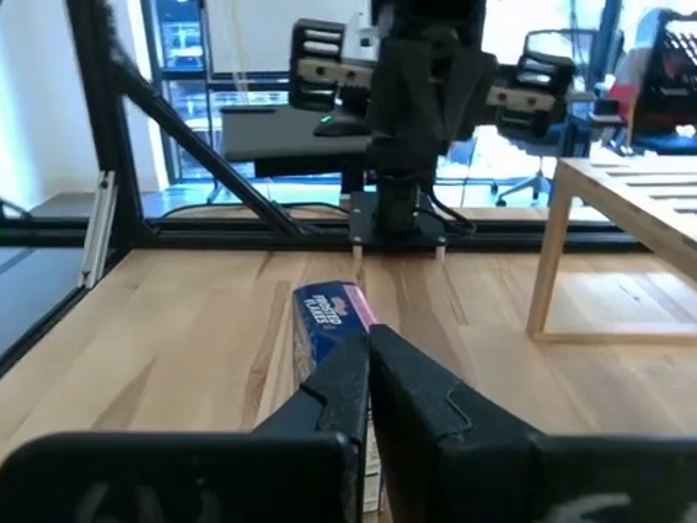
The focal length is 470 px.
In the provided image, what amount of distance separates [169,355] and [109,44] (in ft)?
1.20

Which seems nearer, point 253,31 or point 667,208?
point 667,208

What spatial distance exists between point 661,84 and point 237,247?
7.473 feet

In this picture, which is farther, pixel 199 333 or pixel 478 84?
pixel 199 333

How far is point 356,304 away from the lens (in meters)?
0.27

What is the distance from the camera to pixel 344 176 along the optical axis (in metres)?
0.96

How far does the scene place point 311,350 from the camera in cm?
23.4

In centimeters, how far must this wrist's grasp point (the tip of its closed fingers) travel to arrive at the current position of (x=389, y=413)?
2.9

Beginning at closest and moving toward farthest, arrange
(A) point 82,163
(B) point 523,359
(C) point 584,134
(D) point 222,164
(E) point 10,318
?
1. (B) point 523,359
2. (D) point 222,164
3. (E) point 10,318
4. (C) point 584,134
5. (A) point 82,163

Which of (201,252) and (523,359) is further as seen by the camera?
(201,252)

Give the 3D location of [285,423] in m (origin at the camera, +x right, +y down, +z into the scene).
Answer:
(-0.008, 0.021, 0.061)

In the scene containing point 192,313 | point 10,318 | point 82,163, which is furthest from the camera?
point 82,163

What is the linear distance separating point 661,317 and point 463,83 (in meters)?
0.36

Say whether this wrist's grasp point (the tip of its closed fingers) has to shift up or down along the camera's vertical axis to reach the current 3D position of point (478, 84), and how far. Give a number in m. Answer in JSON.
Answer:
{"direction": "up", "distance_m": 0.130}

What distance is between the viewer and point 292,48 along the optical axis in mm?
302

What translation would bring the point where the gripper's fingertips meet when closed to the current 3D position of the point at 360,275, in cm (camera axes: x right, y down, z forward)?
(0.9, -0.2, 46.3)

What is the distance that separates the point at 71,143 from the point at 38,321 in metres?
3.29

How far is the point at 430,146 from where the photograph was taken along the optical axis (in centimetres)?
27.2

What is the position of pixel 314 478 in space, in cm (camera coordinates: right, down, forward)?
(-0.3, 1.6, 3.5)

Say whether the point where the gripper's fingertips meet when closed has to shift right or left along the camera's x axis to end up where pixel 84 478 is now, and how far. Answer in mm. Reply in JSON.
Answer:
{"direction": "left", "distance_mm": 25}

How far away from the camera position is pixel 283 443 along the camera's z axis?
0.04m

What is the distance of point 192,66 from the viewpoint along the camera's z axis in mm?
3248

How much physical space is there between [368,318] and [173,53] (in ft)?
11.63

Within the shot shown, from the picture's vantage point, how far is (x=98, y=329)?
458 mm

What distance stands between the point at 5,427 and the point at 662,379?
1.729 ft

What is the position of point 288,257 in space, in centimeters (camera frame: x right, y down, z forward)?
(-8.0, -0.5, 61.4)

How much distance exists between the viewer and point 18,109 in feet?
10.15
